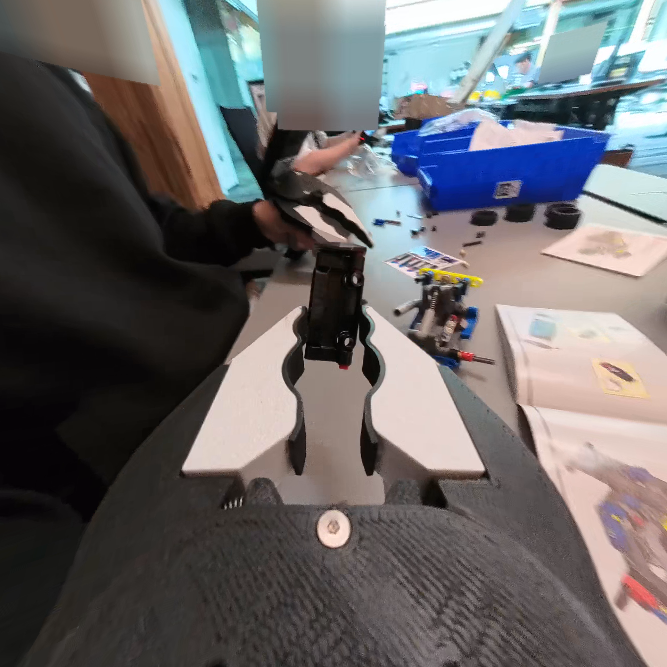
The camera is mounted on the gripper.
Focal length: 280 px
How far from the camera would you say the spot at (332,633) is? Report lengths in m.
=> Somewhere near 0.039 meters.
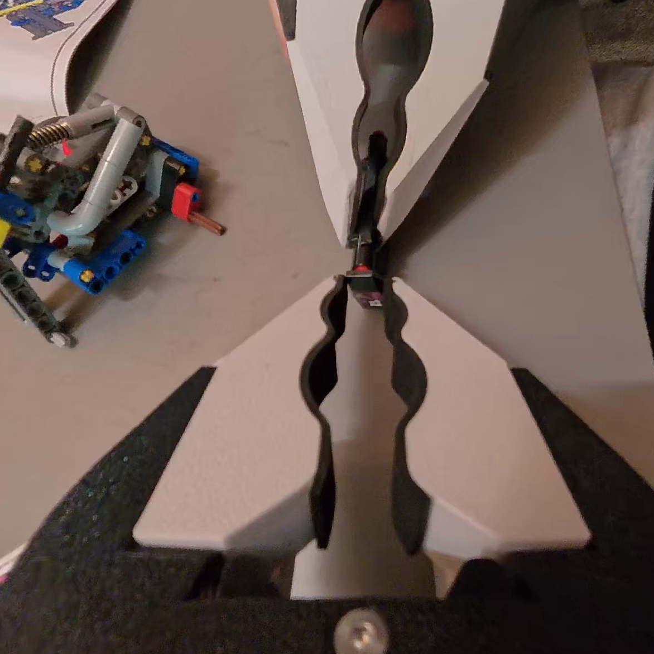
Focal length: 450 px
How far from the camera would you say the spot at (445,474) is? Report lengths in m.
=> Somewhere near 0.072 meters.
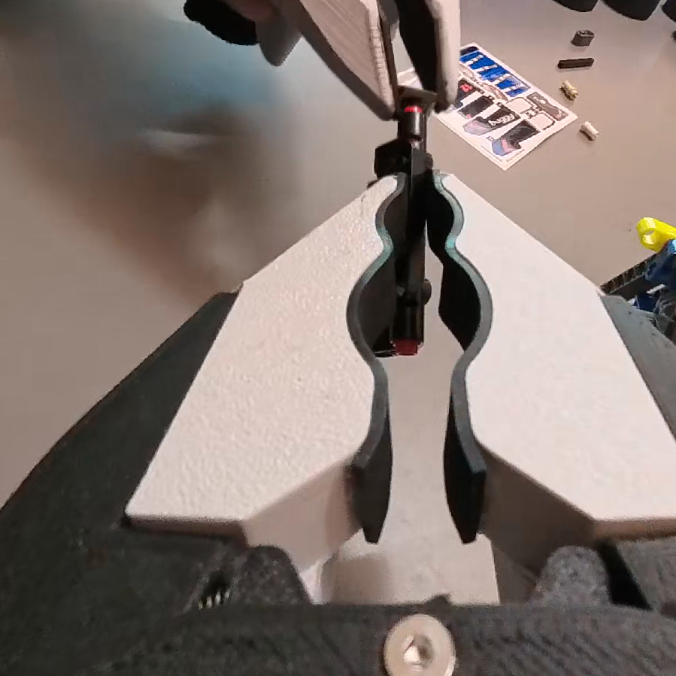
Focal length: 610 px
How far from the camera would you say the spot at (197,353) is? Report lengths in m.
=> Somewhere near 0.089 meters.
